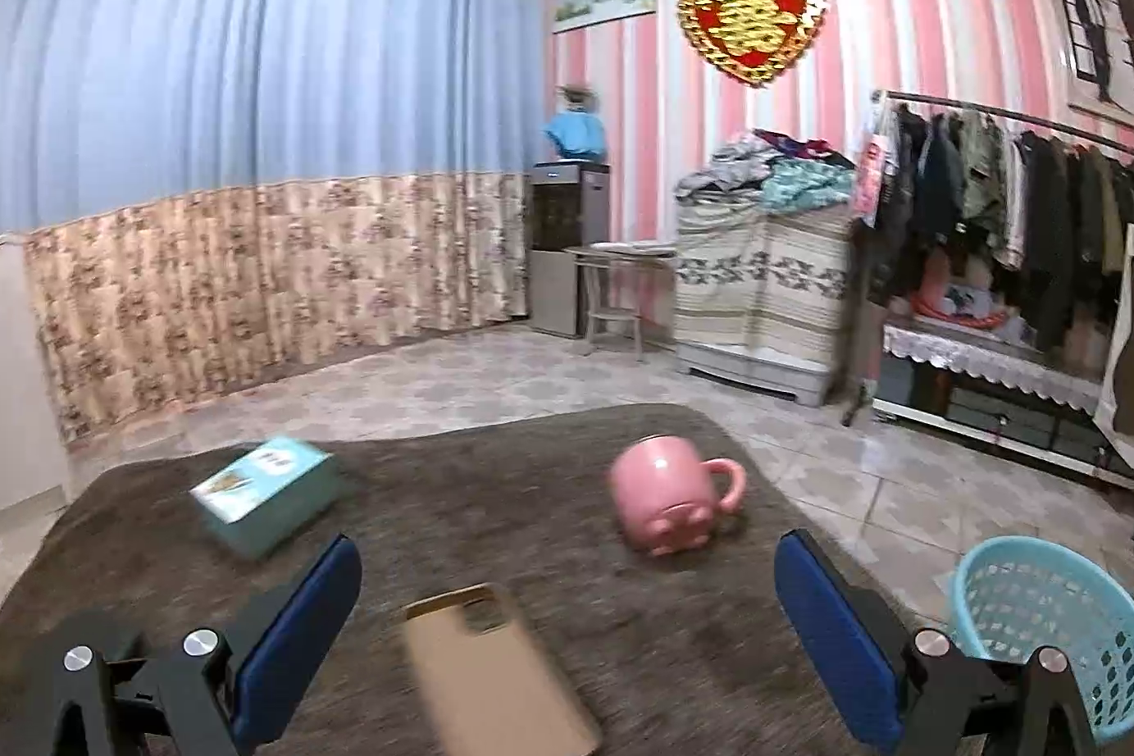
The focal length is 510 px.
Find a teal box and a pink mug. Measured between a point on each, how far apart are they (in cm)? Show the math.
Teal box: pixel (266, 485), depth: about 35.4 cm
Pink mug: pixel (667, 494), depth: about 35.2 cm
Difference across the image: about 31.4 cm
Depth difference = 35.4 - 35.2 = 0.2 cm
Total distance = sqrt(difference across the image^2 + depth difference^2) = sqrt(31.4^2 + 0.2^2) = 31.4 cm
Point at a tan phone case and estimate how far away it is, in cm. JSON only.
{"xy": [499, 690], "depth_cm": 25.0}
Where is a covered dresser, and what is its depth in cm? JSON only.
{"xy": [762, 284], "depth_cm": 196.1}
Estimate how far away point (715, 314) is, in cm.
213.9
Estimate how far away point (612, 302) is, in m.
2.888
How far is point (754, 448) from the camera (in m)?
1.641
